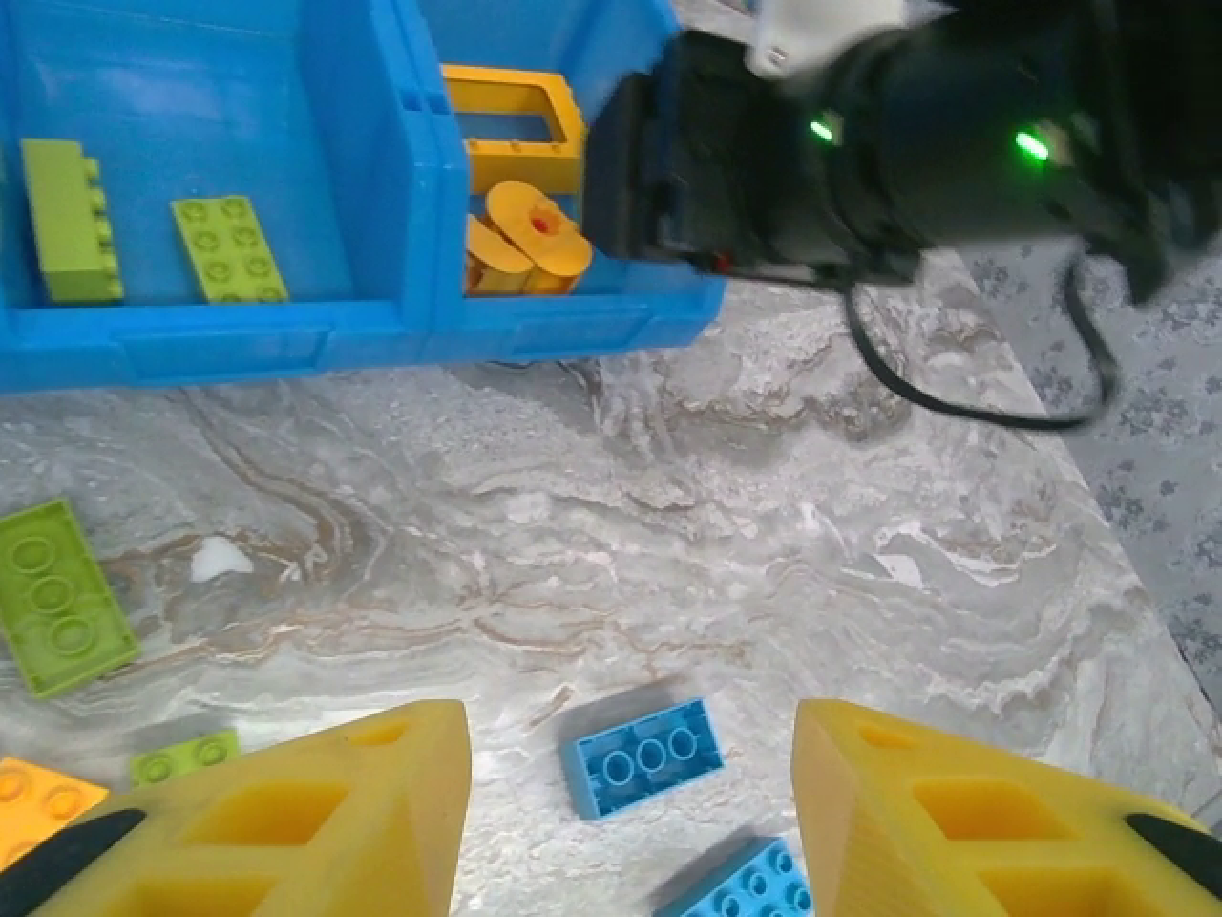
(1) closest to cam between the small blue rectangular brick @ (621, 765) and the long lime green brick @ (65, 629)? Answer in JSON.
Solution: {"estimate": "long lime green brick"}
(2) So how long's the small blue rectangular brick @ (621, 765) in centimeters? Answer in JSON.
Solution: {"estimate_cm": 6.6}
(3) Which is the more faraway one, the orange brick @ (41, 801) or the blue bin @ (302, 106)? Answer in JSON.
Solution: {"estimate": "blue bin"}
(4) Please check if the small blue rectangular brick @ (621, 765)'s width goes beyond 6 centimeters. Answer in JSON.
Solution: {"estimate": false}
